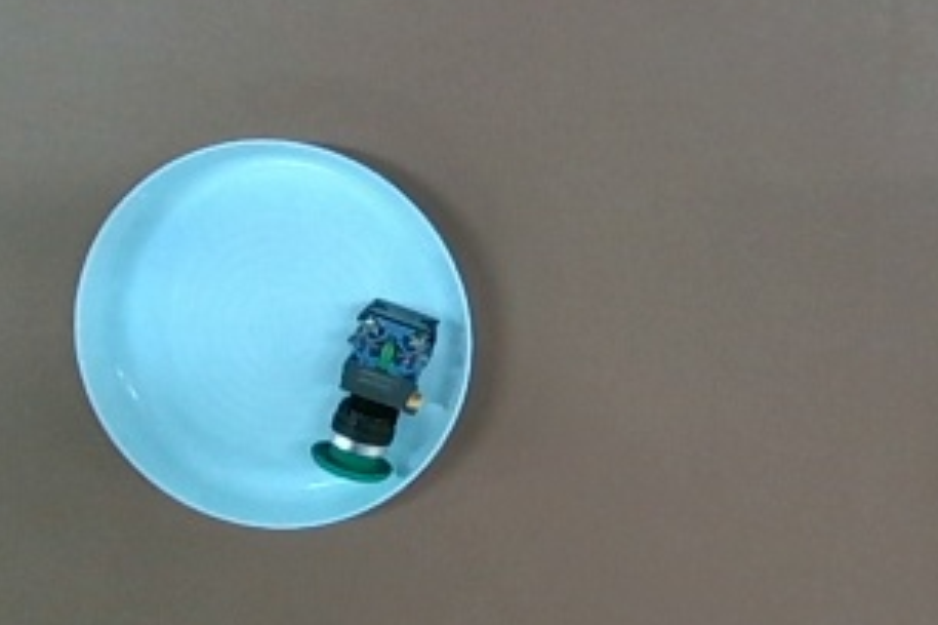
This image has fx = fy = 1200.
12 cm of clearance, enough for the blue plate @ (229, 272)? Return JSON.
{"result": false}
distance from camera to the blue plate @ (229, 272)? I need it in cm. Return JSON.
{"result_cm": 56}
